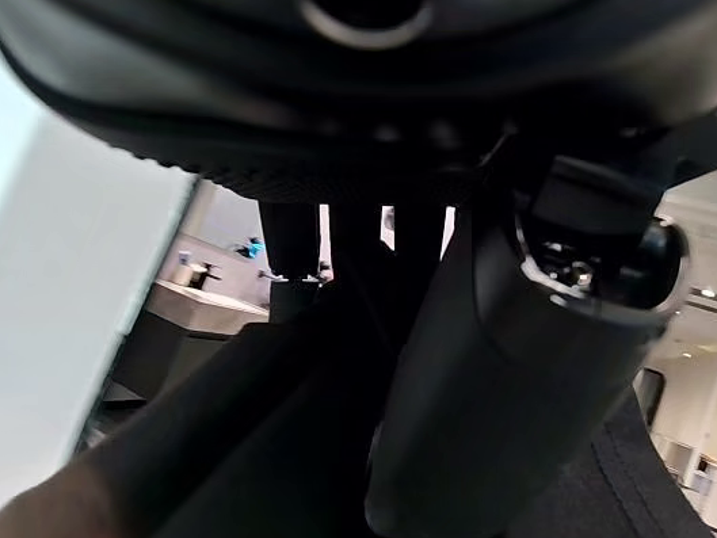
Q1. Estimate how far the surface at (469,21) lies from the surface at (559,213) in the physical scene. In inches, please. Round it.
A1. 1in

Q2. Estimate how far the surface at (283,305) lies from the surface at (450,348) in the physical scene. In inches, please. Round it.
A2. 3in

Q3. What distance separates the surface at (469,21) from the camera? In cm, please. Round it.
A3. 5cm

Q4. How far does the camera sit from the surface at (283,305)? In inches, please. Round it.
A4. 5in

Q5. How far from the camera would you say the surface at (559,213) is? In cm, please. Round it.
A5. 6cm

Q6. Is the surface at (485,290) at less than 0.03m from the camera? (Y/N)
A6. N

